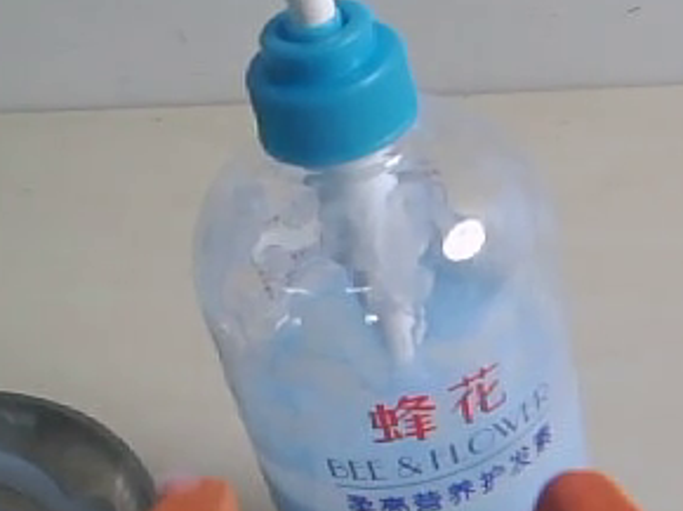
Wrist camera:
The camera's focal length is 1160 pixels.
### i need the depth for the bottle at (x=394, y=432)
Answer in millimeters.
253 millimeters

### distance from point (x=34, y=29) to the bottle at (x=394, y=432) (millimeters)?
473 millimeters

### how far between point (x=328, y=130) and point (x=81, y=408)
Answer in millimeters.
290 millimeters

